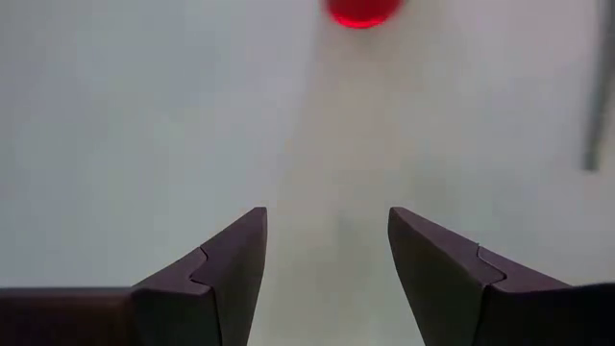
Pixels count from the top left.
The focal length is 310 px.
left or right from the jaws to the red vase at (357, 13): right
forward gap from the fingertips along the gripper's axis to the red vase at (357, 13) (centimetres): 12.7
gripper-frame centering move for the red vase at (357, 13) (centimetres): 2.3 right; 8.0 up
